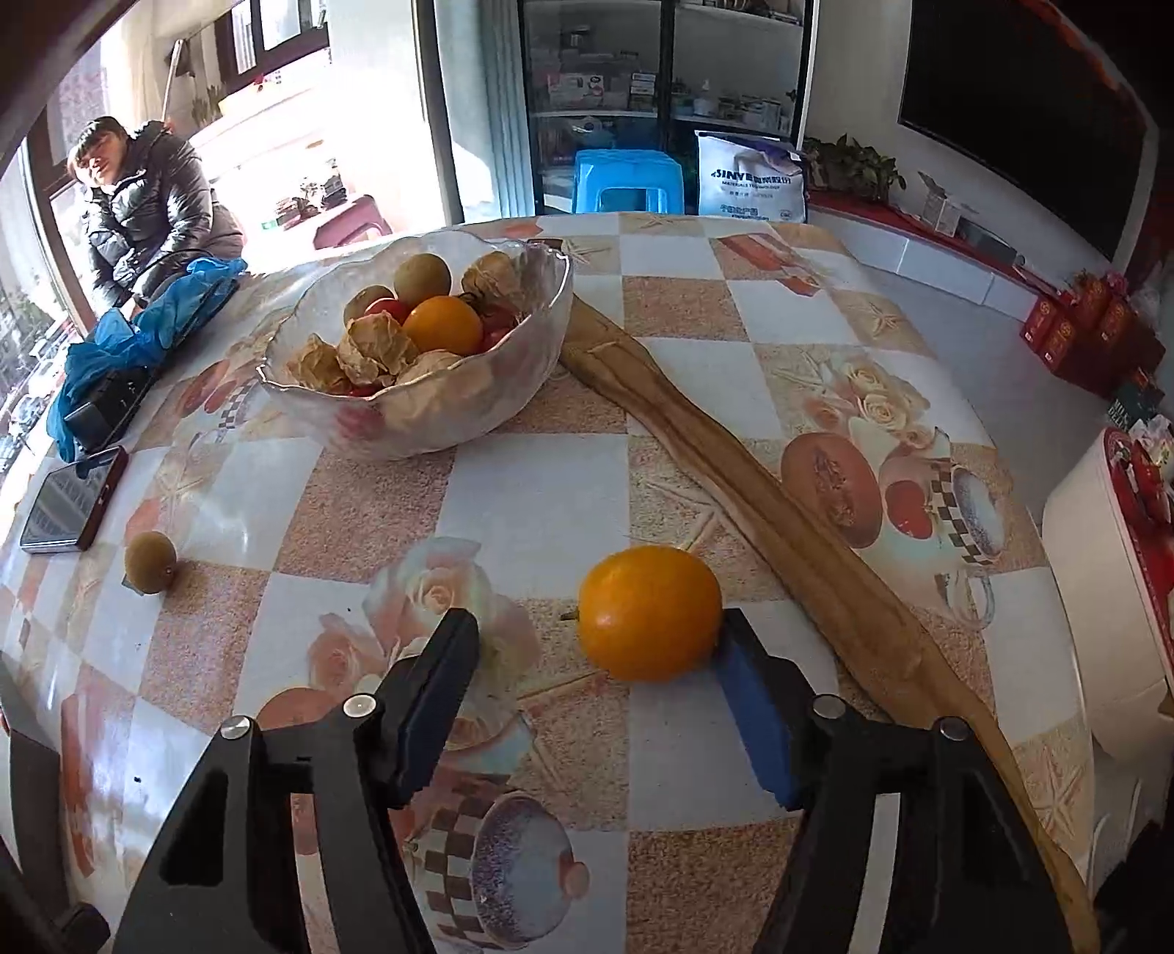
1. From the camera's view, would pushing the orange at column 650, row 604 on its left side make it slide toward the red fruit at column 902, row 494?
yes
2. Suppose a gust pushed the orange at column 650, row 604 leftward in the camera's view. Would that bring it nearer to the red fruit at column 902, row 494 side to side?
no
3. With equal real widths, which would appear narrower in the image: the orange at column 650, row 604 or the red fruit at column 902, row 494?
the red fruit
